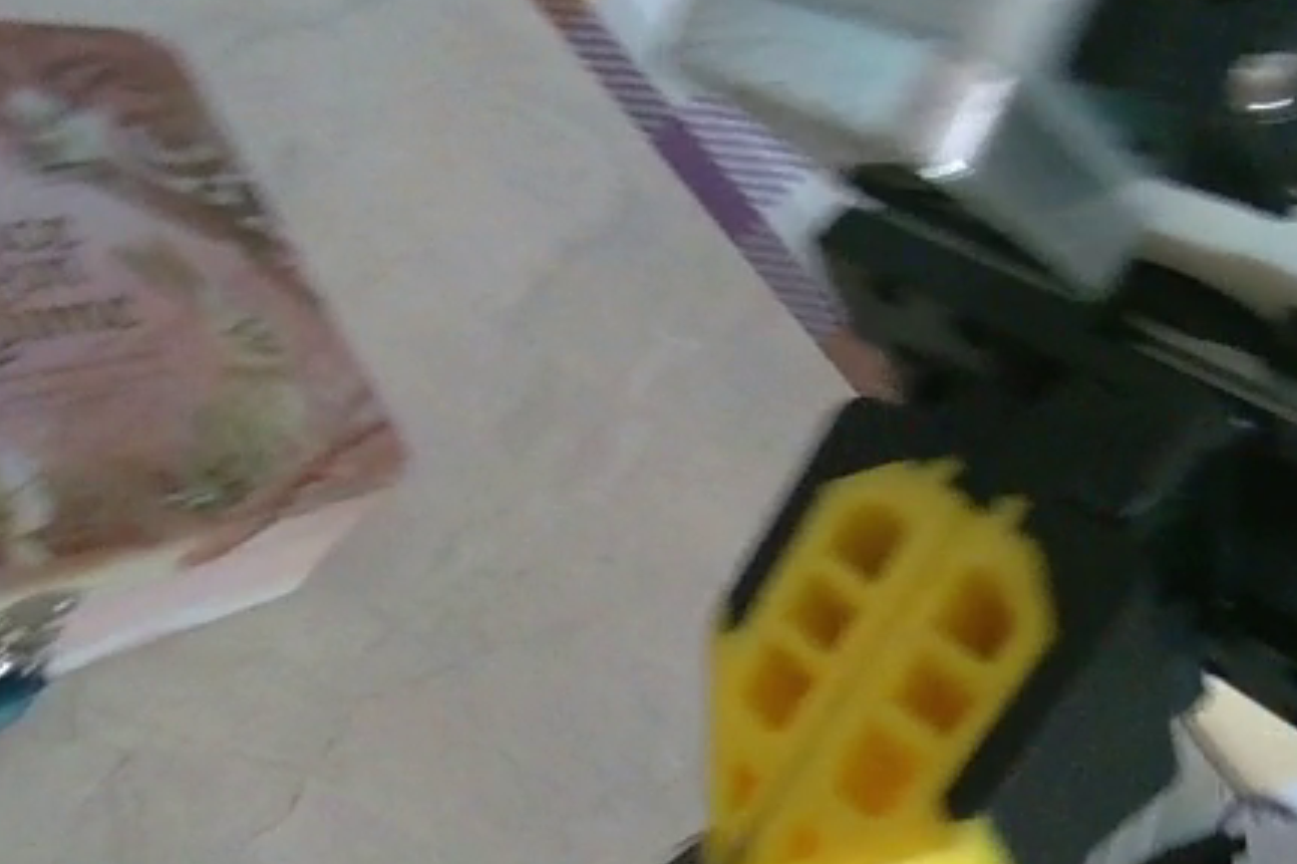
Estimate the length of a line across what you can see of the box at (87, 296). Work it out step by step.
Real size ≈ 19.9 cm
Opposite edges: (87, 28), (87, 660)
Size in the image = 660 - 28 = 632 px
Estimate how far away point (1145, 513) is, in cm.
13.8
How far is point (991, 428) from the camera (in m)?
0.15
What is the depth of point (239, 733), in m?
0.39
